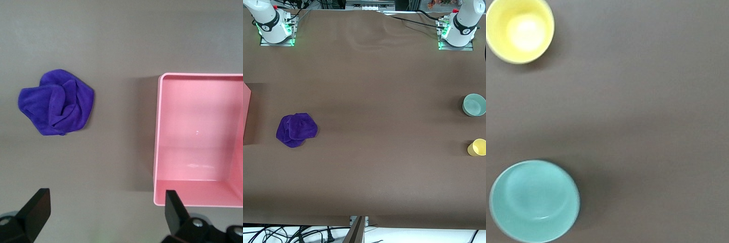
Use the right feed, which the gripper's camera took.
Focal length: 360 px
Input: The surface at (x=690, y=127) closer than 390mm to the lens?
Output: no
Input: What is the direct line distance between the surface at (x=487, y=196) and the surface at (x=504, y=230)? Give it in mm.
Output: 59mm
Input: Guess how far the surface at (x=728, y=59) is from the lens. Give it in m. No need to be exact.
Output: 0.51m
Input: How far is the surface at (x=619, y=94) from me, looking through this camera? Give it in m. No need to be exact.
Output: 0.50m
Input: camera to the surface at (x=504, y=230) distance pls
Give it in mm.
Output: 480mm
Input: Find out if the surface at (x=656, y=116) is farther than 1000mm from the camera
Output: no
